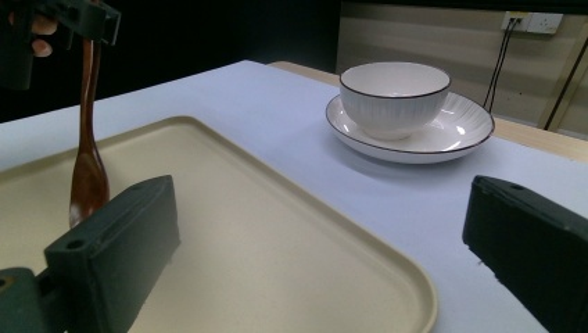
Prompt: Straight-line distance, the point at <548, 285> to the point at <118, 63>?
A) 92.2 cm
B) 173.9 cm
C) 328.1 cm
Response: A) 92.2 cm

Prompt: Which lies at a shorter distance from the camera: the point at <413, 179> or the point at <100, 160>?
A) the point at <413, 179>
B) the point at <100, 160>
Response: B) the point at <100, 160>

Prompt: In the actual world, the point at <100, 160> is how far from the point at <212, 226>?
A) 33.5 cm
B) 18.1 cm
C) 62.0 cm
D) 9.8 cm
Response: D) 9.8 cm

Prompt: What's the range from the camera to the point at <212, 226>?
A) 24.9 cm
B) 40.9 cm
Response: A) 24.9 cm

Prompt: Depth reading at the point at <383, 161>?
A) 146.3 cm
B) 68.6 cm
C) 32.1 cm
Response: C) 32.1 cm

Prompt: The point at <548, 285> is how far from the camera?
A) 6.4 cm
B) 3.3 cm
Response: A) 6.4 cm

